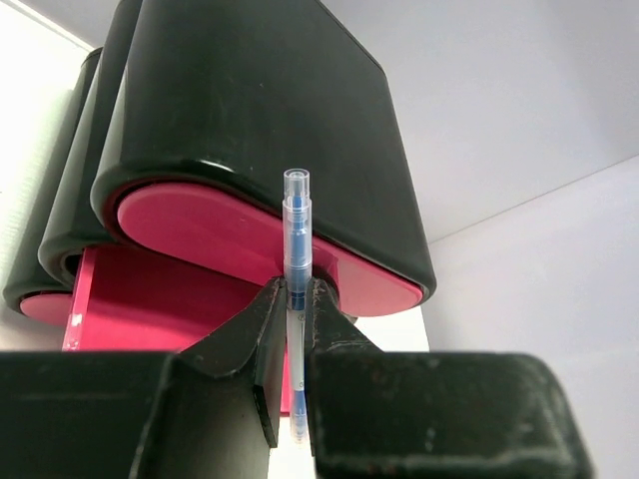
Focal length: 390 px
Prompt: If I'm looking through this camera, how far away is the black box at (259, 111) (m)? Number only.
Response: 0.159

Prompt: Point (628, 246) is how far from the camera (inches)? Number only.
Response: 19.6

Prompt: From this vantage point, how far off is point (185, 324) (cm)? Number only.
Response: 21.2

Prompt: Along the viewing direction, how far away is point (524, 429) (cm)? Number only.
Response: 3.0

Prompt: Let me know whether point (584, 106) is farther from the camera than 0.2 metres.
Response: Yes

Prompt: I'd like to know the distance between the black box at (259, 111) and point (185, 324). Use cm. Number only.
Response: 12.1

